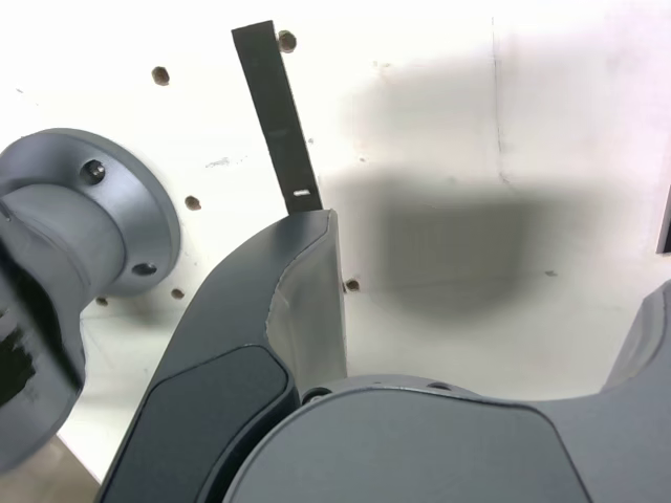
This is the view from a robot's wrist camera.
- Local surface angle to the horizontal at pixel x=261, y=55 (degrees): 0
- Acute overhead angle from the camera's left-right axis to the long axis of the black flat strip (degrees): 77
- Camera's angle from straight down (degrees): 33
